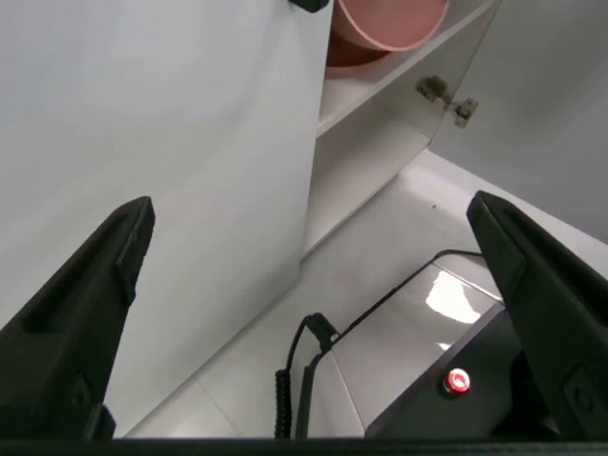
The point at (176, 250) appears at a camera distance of 30.1 centimeters.
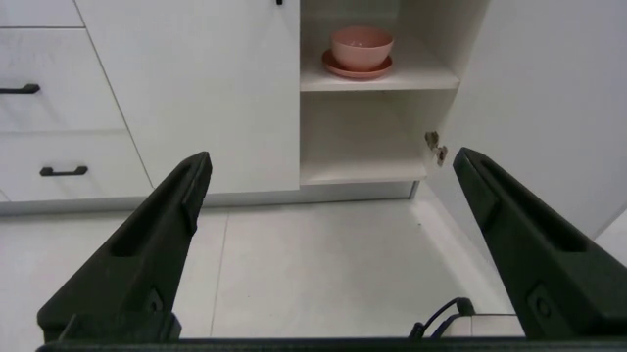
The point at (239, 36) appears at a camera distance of 61.2 centimeters.
